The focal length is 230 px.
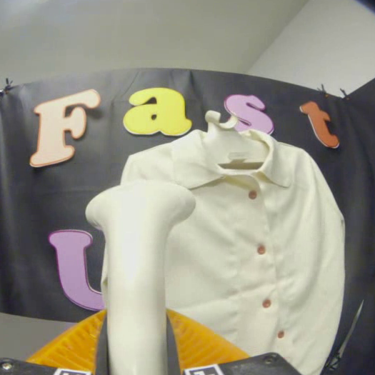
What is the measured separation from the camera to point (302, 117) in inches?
37.39

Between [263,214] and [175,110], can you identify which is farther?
[175,110]

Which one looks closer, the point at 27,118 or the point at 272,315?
the point at 272,315

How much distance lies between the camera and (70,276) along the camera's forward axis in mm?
580

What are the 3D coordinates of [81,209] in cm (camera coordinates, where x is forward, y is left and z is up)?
(63.6, 30.9, -6.9)

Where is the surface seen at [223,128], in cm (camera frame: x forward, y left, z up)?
(45.7, -7.5, 13.5)

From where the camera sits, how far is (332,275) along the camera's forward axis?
34.8 cm

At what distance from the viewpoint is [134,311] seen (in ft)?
0.327

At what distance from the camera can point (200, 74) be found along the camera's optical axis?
0.938 meters

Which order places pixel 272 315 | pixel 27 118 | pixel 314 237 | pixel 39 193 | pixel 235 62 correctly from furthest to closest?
pixel 235 62 → pixel 27 118 → pixel 39 193 → pixel 314 237 → pixel 272 315

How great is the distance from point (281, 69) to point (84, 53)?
1.845m

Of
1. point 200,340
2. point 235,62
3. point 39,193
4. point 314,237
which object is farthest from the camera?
point 235,62

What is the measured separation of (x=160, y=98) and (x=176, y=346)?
873mm

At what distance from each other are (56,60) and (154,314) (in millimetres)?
2451

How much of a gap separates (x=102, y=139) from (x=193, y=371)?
761mm

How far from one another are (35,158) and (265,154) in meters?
0.686

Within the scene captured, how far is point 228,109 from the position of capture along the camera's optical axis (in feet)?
2.843

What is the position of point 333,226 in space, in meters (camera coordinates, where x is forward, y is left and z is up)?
(0.393, -0.296, -0.074)

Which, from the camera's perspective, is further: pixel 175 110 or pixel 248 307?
pixel 175 110

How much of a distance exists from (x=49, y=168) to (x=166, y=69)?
691 mm

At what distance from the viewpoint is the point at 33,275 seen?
21.82 inches

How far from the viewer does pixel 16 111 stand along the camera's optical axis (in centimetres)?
70.5

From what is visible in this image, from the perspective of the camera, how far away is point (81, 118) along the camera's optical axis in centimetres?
72.3
